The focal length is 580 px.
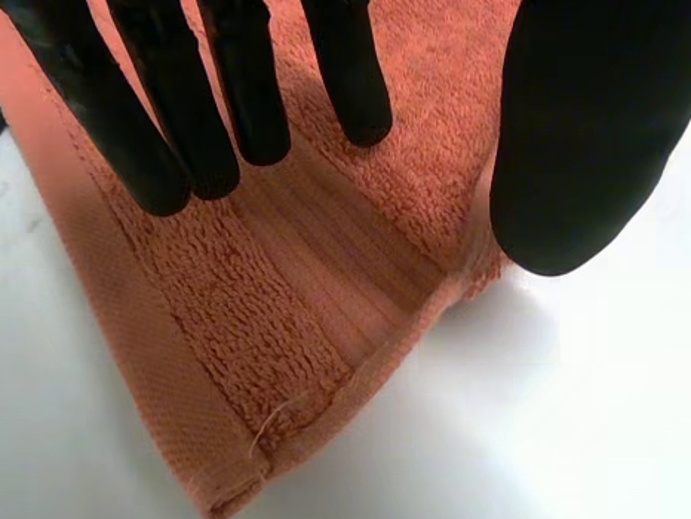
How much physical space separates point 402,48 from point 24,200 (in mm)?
140

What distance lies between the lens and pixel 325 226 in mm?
171

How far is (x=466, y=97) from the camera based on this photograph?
19.5 cm

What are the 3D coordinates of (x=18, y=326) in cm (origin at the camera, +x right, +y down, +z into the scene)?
(-9.7, 2.0, 16.8)

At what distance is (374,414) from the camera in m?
0.15

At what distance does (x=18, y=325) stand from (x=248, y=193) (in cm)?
7.8

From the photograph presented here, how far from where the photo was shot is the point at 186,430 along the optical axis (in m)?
0.14

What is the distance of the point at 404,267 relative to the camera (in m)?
0.17

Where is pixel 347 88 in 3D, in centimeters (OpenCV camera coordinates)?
(0.1, -4.8, 16.1)

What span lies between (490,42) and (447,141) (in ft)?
0.16

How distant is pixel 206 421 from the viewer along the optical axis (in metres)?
0.14

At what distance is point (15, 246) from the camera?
0.592 ft

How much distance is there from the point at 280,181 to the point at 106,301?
63 mm

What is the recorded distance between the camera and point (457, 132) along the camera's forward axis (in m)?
0.19

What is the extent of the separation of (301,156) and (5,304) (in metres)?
0.10

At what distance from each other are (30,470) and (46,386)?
0.02m

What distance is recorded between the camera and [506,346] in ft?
0.53

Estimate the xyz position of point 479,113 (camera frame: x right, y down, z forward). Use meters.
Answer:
(0.044, -0.048, 0.192)
